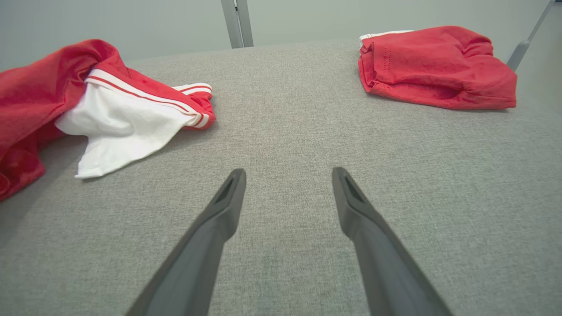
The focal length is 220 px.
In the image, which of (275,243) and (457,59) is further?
(457,59)

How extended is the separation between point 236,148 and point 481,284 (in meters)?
0.204

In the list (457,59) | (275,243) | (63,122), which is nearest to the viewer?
(275,243)

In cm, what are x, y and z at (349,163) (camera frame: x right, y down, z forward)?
(6.0, 0.6, 18.7)

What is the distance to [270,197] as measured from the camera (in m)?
0.171

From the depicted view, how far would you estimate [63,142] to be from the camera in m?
0.227

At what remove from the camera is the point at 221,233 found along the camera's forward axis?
7.8 centimetres

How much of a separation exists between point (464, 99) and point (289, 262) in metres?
0.238

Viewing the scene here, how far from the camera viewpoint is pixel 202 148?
20.7 cm

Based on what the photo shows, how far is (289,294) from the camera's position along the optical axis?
0.135 m

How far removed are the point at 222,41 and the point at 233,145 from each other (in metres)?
0.630

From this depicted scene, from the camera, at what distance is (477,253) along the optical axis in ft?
0.456

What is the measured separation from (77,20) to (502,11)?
1.338 m

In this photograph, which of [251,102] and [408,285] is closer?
[408,285]

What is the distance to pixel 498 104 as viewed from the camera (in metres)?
0.217

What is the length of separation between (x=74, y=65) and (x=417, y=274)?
0.319 meters

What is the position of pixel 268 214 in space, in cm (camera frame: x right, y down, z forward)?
(-0.9, 4.4, 16.3)

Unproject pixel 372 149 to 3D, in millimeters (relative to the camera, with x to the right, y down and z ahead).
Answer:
(83, -6, 196)

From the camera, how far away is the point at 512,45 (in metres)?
0.717

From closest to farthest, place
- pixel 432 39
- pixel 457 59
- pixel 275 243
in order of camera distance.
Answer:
pixel 275 243
pixel 457 59
pixel 432 39

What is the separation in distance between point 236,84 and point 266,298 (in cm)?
24.5

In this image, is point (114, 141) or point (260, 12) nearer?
point (114, 141)

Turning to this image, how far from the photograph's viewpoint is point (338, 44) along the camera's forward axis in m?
0.378
